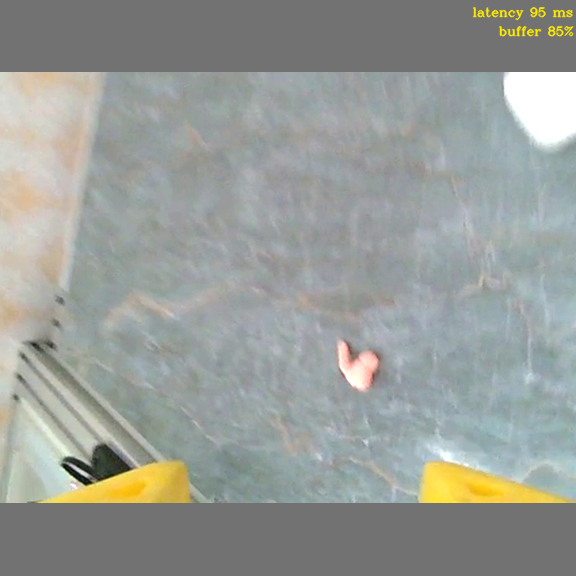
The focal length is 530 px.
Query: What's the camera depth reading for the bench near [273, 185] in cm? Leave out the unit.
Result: 37.2
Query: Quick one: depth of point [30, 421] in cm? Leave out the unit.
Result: 64.9
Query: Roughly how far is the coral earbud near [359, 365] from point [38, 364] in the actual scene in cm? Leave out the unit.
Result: 47.5
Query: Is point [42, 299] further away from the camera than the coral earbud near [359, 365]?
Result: Yes
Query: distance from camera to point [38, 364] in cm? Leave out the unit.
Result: 63.9
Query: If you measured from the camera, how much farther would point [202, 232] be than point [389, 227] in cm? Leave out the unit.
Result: 11.7
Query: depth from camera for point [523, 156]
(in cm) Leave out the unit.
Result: 25.6
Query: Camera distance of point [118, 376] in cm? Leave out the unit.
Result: 51.5
